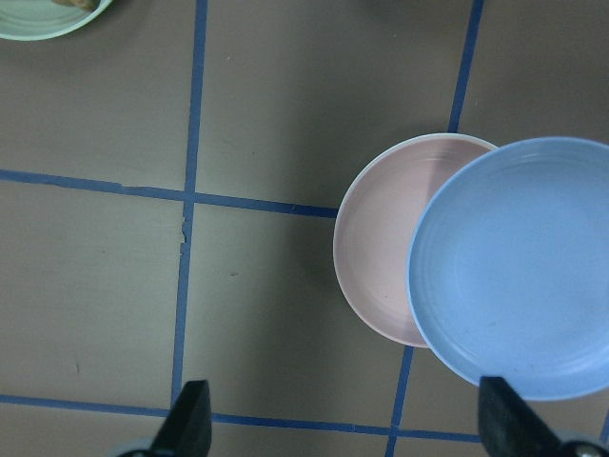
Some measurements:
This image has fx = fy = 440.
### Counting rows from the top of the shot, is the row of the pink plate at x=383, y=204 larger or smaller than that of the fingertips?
smaller

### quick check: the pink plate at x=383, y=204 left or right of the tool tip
right

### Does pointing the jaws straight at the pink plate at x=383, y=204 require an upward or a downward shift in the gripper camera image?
up

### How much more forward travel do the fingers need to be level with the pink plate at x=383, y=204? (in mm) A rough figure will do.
272 mm

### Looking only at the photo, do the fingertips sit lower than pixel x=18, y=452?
no

